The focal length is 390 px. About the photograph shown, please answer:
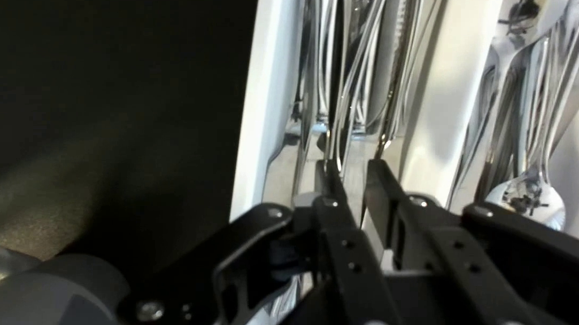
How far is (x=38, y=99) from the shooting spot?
21.2 centimetres

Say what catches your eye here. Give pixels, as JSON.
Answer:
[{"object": "white plastic tray", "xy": [260, 108]}]

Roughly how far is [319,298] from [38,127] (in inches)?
7.90

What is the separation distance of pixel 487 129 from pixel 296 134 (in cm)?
8.9

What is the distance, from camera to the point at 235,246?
0.10m

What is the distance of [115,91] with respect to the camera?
0.21 meters

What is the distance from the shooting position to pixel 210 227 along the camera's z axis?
234 mm

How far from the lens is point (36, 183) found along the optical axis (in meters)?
0.23

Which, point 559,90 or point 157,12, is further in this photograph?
point 157,12

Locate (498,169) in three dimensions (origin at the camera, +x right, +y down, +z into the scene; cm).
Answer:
(10.0, 0.3, 19.0)

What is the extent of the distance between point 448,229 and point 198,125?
0.15m

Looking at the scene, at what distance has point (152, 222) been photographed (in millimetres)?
232

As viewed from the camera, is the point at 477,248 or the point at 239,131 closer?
the point at 477,248

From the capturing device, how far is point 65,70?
0.21m

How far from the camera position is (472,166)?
18.9 cm

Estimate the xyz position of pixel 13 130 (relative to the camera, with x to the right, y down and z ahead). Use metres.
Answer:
(-0.154, -0.018, 0.217)

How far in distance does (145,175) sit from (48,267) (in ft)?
0.22

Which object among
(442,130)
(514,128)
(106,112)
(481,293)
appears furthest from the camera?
(106,112)
